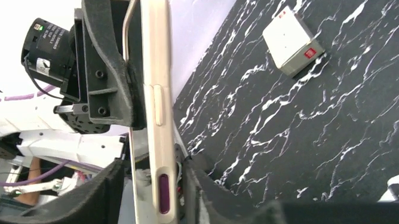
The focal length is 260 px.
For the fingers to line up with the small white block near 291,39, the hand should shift 194 mm to the right.
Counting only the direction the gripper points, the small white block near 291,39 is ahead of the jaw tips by 261 mm.
